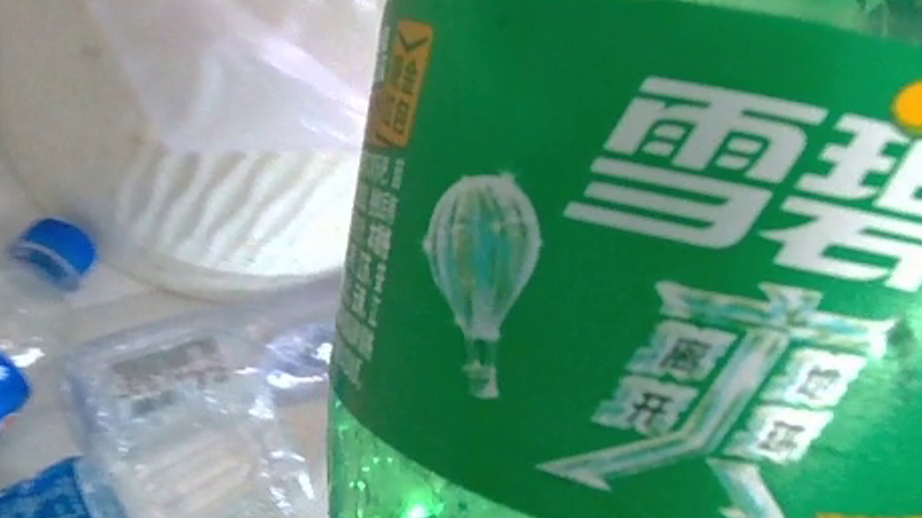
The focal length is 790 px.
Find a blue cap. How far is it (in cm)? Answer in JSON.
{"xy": [51, 245], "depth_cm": 34.1}
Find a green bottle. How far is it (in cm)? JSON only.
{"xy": [752, 79], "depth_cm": 4.7}
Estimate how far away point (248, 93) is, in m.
0.207
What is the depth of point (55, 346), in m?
0.324
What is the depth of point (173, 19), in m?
0.198
